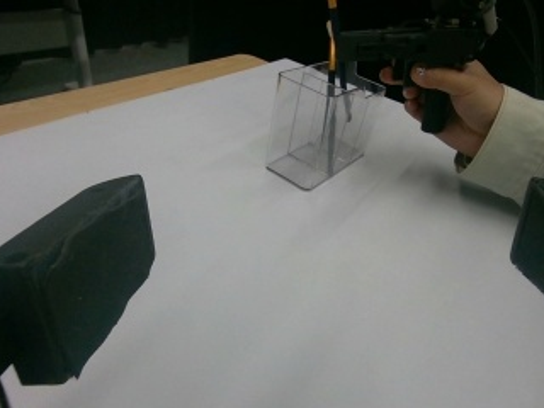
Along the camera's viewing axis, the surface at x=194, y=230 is 31.0cm out.
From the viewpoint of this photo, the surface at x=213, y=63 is 68.9cm away.
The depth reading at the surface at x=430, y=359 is 24.0cm.
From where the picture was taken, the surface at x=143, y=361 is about 22.0cm away.
